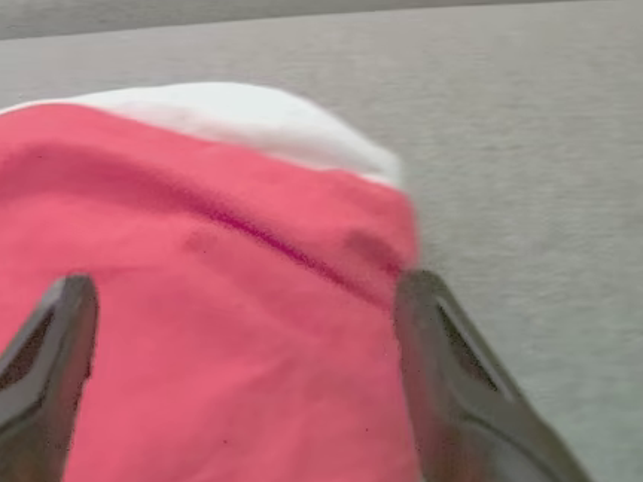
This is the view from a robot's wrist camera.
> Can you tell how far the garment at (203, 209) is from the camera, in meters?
The depth is 0.167 m.
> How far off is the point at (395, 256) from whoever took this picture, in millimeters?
Somewhere near 170 mm.
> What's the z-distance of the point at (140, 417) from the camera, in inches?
5.3 in, roughly.
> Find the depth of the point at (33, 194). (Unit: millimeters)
The point at (33, 194) sits about 173 mm away.
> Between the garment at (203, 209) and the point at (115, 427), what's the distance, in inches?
About 2.2 in, straight-line.
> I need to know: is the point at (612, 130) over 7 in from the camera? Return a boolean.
true
